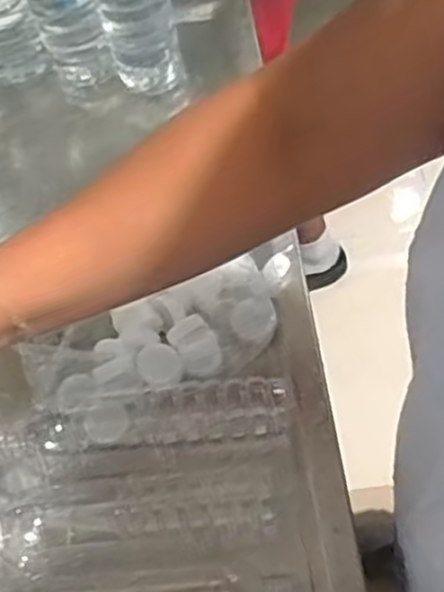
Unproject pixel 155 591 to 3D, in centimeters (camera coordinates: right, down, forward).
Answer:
(-4.3, 18.8, 43.5)

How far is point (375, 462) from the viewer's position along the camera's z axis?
158.8 cm

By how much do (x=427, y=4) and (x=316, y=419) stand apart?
29.2 cm

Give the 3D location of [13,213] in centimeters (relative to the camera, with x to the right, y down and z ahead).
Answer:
(-17.5, -6.6, 65.3)

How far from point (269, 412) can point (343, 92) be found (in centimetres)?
22.3

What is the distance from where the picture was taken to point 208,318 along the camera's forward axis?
56.4 cm

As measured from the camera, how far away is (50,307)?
413mm

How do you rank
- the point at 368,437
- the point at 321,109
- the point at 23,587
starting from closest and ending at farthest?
the point at 321,109, the point at 23,587, the point at 368,437

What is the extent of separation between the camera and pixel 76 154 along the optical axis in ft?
2.222

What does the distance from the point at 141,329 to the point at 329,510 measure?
198 millimetres

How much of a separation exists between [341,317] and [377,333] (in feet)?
0.318

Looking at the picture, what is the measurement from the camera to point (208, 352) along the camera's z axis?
0.540 metres

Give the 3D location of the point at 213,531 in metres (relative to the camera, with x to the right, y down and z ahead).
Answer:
(-0.006, 0.153, 0.447)

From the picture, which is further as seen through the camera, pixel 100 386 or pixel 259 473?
pixel 100 386

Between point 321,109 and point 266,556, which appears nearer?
point 321,109

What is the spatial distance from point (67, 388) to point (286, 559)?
0.699 feet

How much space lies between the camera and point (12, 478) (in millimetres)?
530

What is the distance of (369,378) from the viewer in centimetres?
162.0

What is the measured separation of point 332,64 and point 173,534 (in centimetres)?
29.1

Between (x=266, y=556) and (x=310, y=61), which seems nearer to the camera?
(x=310, y=61)

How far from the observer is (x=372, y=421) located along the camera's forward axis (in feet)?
5.312

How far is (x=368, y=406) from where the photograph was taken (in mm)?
1613

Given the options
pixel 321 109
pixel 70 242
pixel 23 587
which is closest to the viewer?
pixel 321 109
